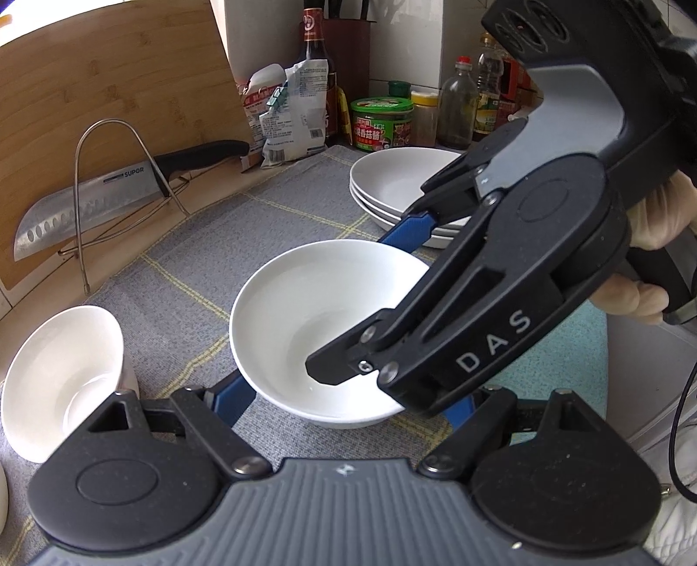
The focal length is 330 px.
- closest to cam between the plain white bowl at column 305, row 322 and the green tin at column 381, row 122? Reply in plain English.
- The plain white bowl is closer.
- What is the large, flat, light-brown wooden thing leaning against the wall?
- A cutting board
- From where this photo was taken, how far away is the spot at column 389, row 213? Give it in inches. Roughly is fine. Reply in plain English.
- Somewhere near 10 inches.
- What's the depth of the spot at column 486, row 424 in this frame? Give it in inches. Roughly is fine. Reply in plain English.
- Somewhere near 3 inches.
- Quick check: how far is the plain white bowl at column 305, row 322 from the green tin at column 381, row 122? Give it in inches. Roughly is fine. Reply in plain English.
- 15 inches or so.
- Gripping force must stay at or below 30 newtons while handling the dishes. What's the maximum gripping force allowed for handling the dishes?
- 30 newtons
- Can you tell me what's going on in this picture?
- Black gripper jaws marked DAS are positioned around a white bowl on a kitchen counter covered with grey cloth, with plates, a knife, a cutting board and bottles nearby.
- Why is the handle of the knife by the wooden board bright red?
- The knife's handle is actually black, not red.
